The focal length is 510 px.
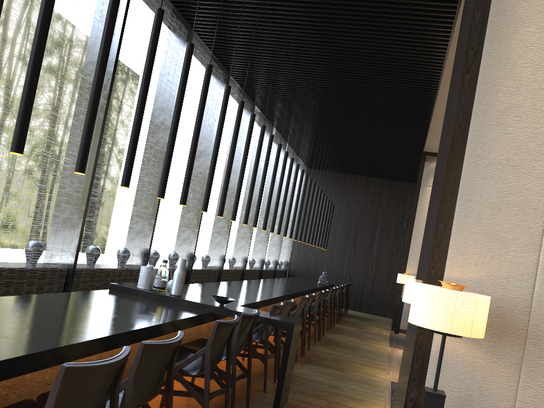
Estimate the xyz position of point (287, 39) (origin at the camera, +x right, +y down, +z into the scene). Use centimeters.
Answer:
(19, -204, 643)

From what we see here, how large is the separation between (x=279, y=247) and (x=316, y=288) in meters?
3.22

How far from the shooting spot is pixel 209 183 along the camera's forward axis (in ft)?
16.3

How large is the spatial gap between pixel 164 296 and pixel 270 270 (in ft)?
28.9

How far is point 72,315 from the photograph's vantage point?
127 inches

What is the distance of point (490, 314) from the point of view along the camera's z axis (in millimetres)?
2792

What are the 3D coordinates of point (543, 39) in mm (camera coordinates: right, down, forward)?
(1547, -932, 2919)

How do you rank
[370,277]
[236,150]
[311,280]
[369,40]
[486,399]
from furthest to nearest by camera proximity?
[370,277] > [311,280] > [236,150] > [369,40] > [486,399]

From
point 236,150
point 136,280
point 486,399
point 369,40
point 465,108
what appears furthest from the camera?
point 236,150

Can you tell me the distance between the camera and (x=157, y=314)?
12.6ft

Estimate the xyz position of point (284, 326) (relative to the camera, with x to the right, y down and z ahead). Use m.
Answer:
(0.10, 1.04, 4.28)

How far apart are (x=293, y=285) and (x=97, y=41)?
6289 millimetres

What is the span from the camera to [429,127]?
9782 mm

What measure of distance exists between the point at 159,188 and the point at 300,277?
37.4 ft

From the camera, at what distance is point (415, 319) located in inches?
98.9

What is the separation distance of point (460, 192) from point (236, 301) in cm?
329

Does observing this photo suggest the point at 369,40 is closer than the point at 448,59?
Yes

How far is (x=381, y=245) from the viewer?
14.6 m

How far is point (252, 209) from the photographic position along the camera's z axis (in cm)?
1079

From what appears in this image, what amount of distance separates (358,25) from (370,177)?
374 inches

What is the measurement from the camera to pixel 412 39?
18.9 feet

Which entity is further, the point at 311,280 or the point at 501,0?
the point at 311,280

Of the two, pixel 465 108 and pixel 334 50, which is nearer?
pixel 465 108
